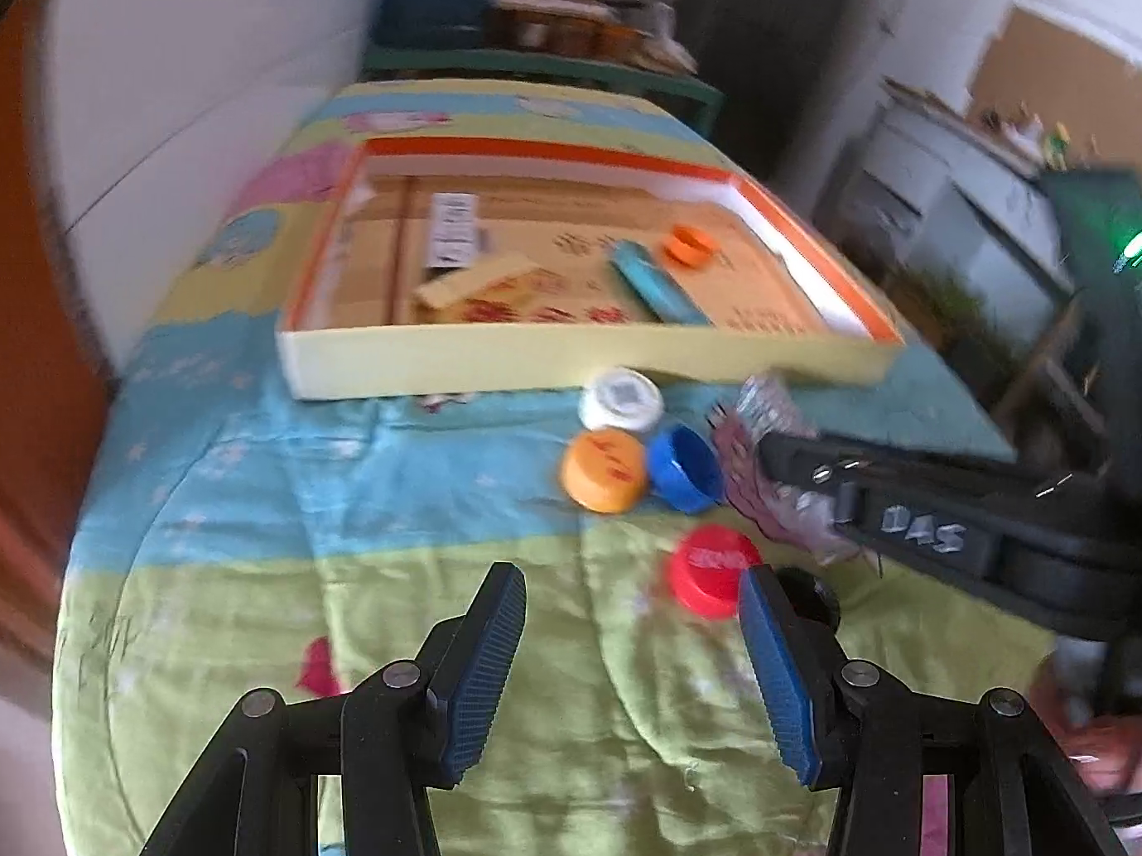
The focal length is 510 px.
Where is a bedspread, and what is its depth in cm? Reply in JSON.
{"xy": [231, 537], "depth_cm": 12.3}
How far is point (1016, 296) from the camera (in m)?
1.188
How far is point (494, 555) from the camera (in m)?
0.150
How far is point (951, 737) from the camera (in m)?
0.061
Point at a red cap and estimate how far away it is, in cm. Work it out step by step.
Location: (713, 566)
Endpoints: (691, 612), (730, 526)
Apparent size = √((730 − 691)² + (612 − 526)²) = 94 px
Real size ≈ 3.1 cm
Distance = focal length × real size / apparent size = 510 × 3.1 / 94 = 16.8 cm
